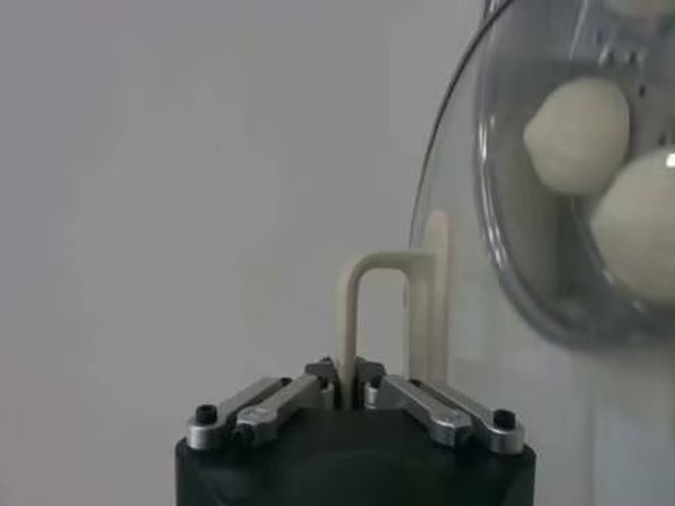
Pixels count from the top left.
Camera-to-surface at (164, 227) range? [cm] Number only. 53.5
Determine whether the surface at (352, 245) is positioned farther from the camera than the surface at (602, 62). Yes
Distance of the surface at (55, 228) from the lens? [cm] Number only. 53.3
What depth does the camera see the surface at (256, 94) at? [cm] Number only. 52.7
